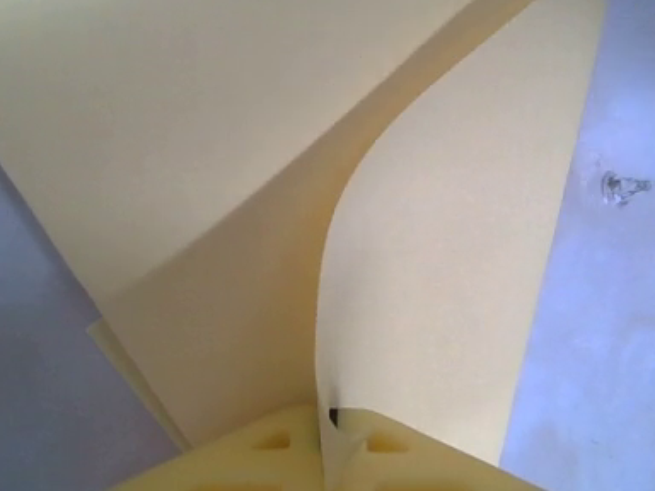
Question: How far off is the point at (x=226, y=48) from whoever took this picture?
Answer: 3.2 inches

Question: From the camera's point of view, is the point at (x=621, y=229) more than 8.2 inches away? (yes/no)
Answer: no

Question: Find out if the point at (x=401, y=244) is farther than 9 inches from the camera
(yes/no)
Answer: no

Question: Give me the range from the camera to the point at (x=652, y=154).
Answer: 4.7 inches

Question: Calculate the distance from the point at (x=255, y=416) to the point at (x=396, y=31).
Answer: 2.2 inches

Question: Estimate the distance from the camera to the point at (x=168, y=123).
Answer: 3.1 inches

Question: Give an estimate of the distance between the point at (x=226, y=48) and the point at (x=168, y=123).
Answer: 0.5 inches

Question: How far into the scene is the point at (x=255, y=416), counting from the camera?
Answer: 3.6 inches

